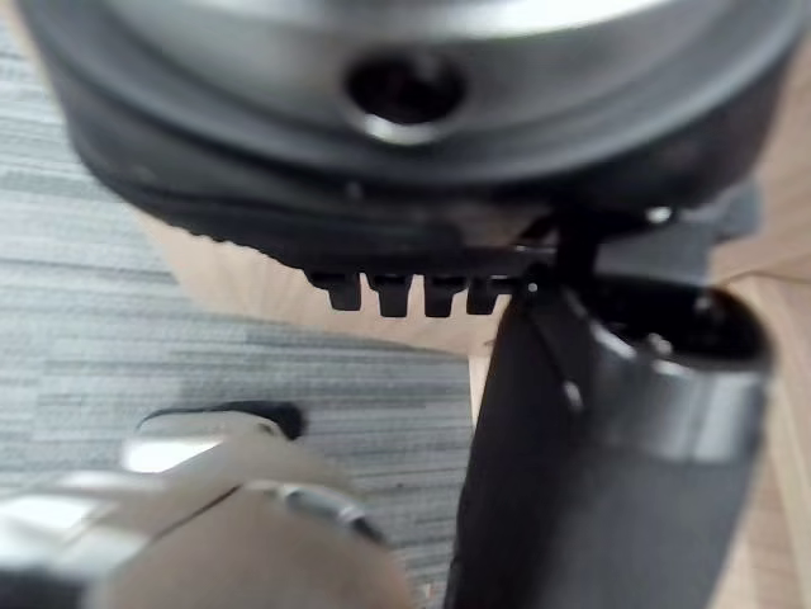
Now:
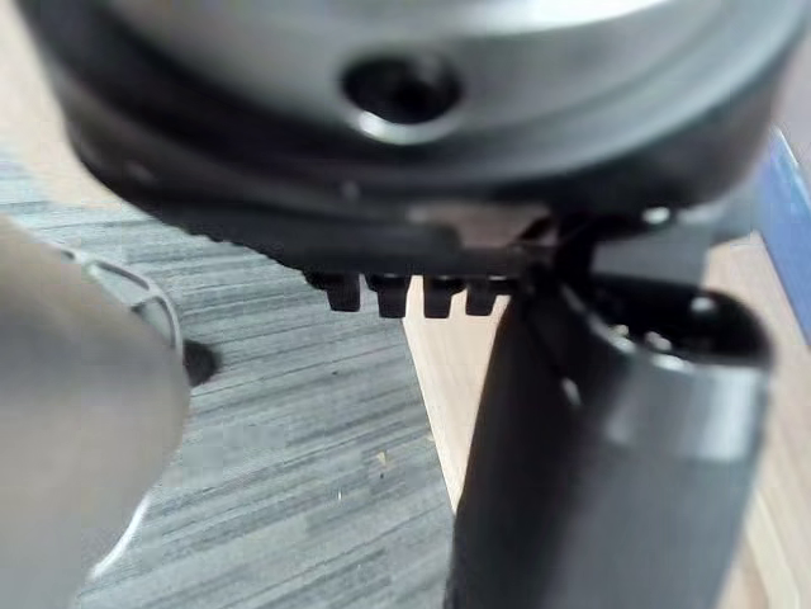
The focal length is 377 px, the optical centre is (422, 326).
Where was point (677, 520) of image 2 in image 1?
moved
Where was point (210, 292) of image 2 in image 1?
[298, 390]
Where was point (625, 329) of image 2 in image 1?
on the gripper
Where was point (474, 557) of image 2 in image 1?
on the gripper
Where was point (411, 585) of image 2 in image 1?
out of view
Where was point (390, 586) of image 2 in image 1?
out of view
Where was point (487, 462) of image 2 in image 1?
on the gripper
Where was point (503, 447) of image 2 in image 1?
on the gripper
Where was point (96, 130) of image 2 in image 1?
on the gripper
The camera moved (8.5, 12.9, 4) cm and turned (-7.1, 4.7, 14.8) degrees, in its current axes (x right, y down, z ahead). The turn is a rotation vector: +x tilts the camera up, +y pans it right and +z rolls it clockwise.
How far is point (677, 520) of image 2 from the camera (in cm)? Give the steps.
In image 1: it moved, so can't triangulate
Depth by eye ≈ 4.8 cm
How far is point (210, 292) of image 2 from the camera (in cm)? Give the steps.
In image 1: (298, 390)
Lens distortion: small
Without the rotation = (298, 390) rotated by (7.1, -4.7, -14.8) degrees = (281, 378)
Parallax in y = 378 - 292 = 86 px
Pixels from centre = 378 - 326 = 52 px
Depth = (focal length · move down - pixels from centre · move ahead) / parallax = (377 · 12.9 - 52 · 4) / 86 = (4863.3 - 208) / 86 = 4655.3 / 86 = 54.1 cm
